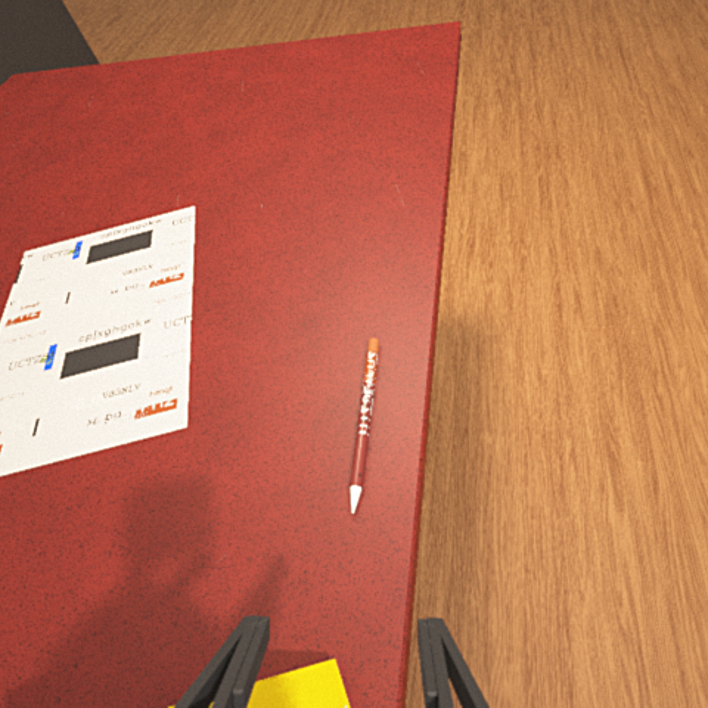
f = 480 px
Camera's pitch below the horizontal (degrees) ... 54°
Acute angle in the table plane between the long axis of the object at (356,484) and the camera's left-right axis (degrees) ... 83°
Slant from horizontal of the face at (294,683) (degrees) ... 62°
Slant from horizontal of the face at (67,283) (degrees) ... 0°
